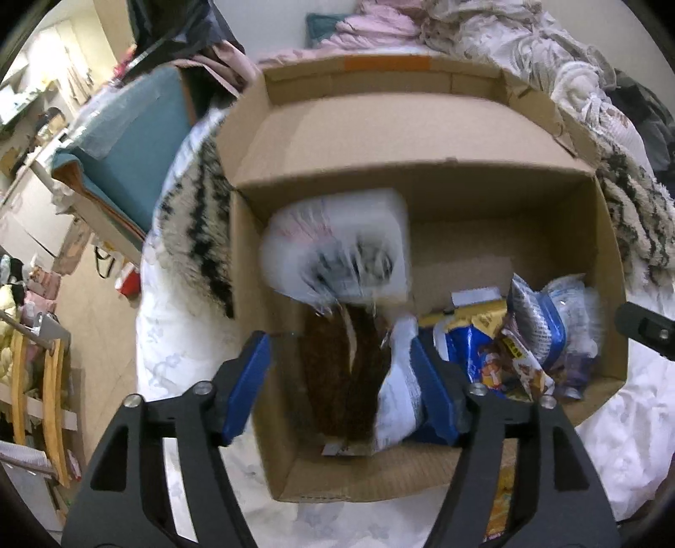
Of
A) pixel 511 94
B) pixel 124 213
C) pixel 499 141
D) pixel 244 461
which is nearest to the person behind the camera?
pixel 499 141

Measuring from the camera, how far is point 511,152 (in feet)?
0.443

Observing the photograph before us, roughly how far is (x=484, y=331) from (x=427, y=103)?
0.205 meters

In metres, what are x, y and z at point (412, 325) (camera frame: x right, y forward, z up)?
(0.055, 0.188, -0.041)

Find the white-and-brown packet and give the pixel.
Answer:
(338, 270)

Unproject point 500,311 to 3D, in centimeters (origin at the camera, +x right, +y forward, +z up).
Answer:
(11.4, 15.7, -2.9)

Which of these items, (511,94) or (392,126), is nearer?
(392,126)

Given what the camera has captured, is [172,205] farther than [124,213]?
No

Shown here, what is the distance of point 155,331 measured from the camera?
0.854 ft

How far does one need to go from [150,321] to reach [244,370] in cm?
28.9

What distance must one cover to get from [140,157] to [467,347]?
527 millimetres

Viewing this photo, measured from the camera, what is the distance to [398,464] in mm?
129

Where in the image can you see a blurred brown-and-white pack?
(346, 329)

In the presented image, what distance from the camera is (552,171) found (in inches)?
5.09

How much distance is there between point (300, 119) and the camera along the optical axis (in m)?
0.187

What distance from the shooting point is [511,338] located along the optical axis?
15.8 cm

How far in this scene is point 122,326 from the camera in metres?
0.804

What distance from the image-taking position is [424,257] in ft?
0.730

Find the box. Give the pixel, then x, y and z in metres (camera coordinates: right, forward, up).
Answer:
(405, 139), at (0.042, 0.145, 0.082)

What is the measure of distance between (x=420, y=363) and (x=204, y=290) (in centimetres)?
19.1
